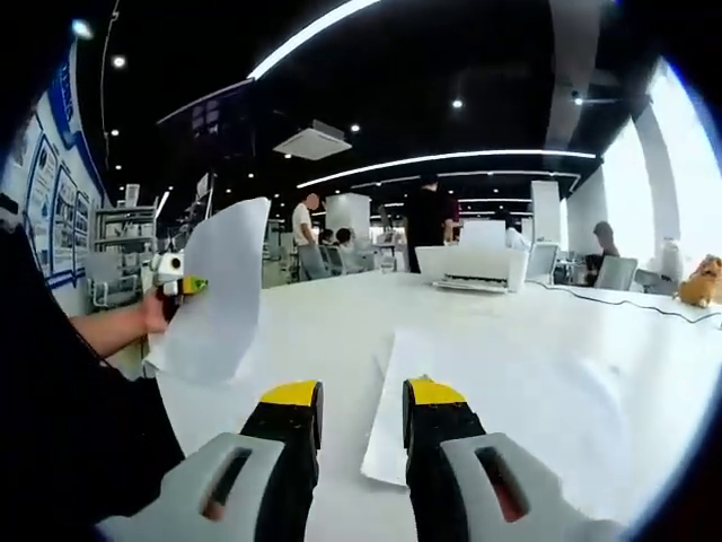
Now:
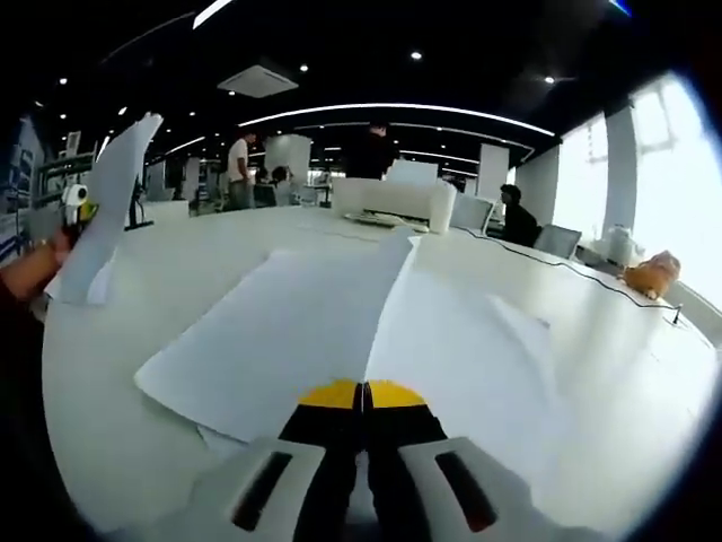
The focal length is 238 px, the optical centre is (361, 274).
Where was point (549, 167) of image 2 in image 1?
[597, 191]
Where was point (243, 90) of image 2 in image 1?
[299, 153]
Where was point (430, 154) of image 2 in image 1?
[484, 199]
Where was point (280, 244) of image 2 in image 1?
[392, 321]
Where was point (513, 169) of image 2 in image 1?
[564, 201]
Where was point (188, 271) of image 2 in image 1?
[324, 355]
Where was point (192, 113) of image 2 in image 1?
[251, 175]
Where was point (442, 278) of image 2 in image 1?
[536, 342]
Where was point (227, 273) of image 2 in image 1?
[366, 357]
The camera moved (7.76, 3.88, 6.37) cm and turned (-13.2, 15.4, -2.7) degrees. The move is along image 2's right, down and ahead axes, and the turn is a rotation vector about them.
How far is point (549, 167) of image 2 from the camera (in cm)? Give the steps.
Match in image 1: (597, 191)
Lens distortion: too large to triangulate
Estimated depth: about 325.7 cm
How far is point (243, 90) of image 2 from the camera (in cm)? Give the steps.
Match in image 1: (299, 153)
Lens distortion: too large to triangulate
Estimated depth: about 249.3 cm
